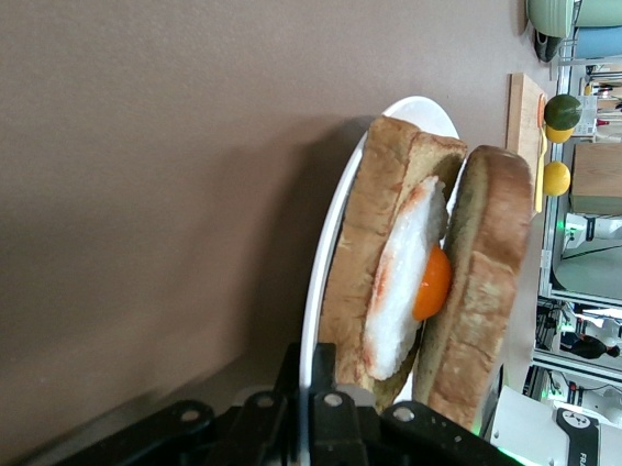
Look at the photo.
> For my depth test, please say which of the egg slice and the plate is the farther object.
a. the plate
b. the egg slice
a. the plate
> Could you tell me how long the egg slice is in the real world?
a. 5.7 inches
b. 9.7 inches
c. 3.4 inches
c. 3.4 inches
> Estimate the real-world distance between the plate @ <422, 111> and the egg slice @ <419, 226>.
a. 4.6 inches
b. 8.2 inches
c. 2.6 inches
d. 1.4 inches
c. 2.6 inches
